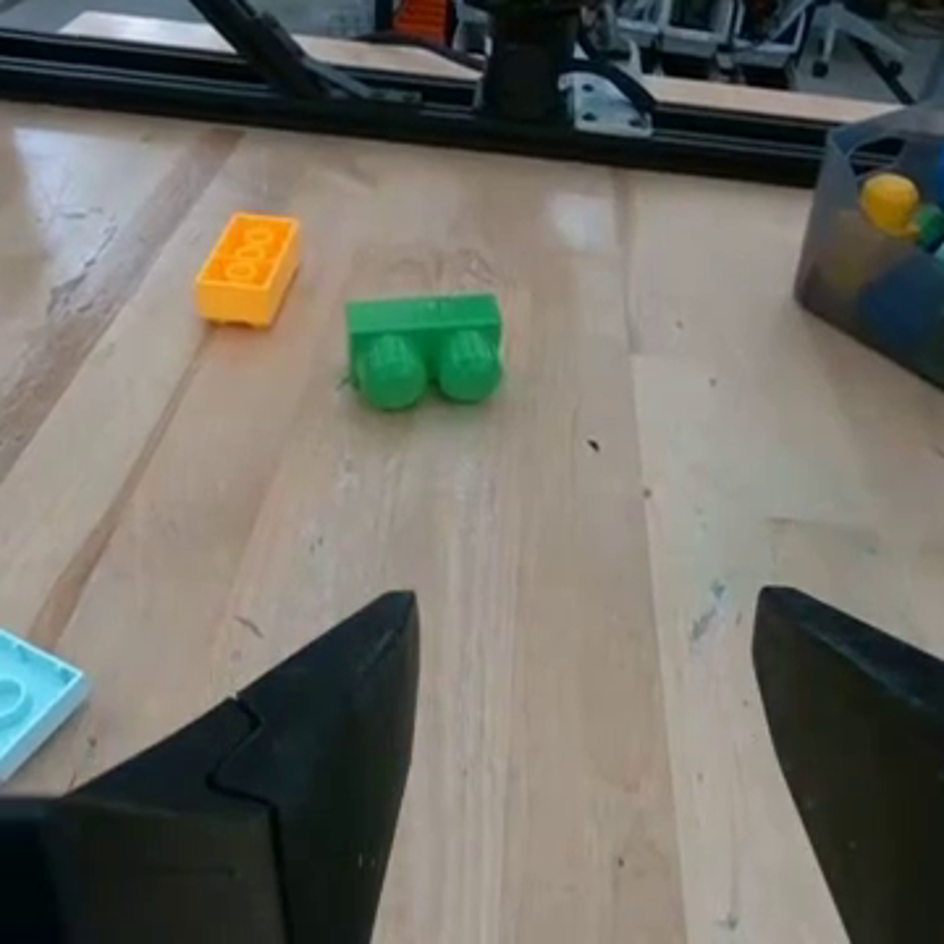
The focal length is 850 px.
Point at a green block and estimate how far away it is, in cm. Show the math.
Location: (426, 339)
Opposite edges: (349, 356), (498, 347)
Span in the image = sqrt((498 - 349)^2 + (356 - 347)^2) = 149 px
Physical span ≈ 6.0 cm
Distance from the camera = focal length * physical span / span in the image = 850 * 6.0 / 149 = 34.2 cm
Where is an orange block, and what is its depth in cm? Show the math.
Location: (250, 266)
Opposite edges: (212, 251), (286, 285)
Span in the image = sqrt((286 - 212)^2 + (285 - 251)^2) = 81 px
Physical span ≈ 3.9 cm
Distance from the camera = focal length * physical span / span in the image = 850 * 3.9 / 81 = 40.9 cm
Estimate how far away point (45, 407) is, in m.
0.333
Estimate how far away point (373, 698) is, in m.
0.081
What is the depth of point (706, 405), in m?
0.374
